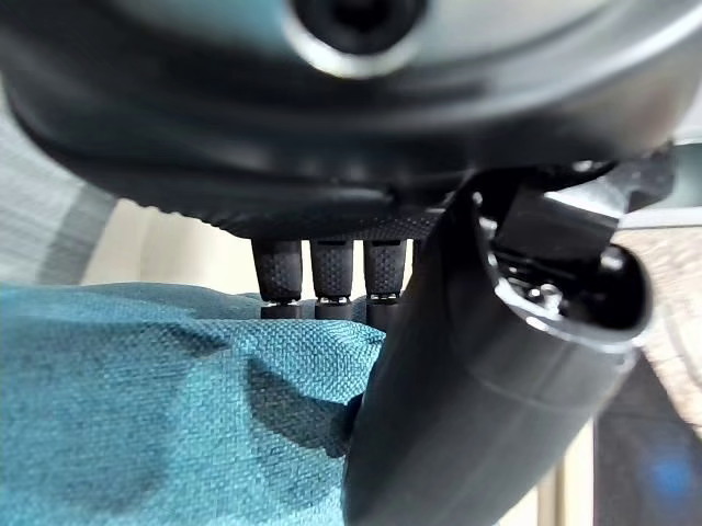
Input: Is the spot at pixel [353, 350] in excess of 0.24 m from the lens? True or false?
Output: false
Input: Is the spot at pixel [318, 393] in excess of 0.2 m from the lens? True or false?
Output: false
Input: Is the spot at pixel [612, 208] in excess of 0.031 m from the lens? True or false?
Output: true
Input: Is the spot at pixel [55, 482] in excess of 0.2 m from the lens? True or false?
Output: false
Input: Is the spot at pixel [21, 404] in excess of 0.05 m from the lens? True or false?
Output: true
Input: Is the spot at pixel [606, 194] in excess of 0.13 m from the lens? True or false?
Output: false
